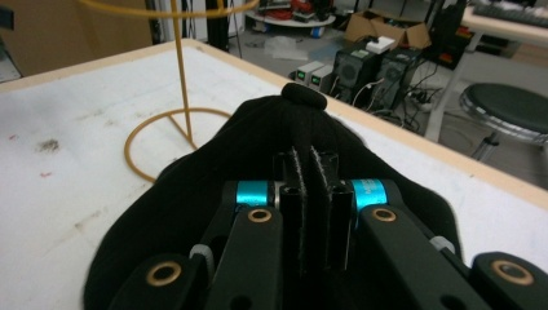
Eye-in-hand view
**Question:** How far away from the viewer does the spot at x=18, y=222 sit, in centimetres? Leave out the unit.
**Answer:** 26.3

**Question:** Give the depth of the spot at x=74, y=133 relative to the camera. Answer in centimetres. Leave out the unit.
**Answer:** 36.8

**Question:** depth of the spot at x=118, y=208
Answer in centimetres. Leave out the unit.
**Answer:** 28.4

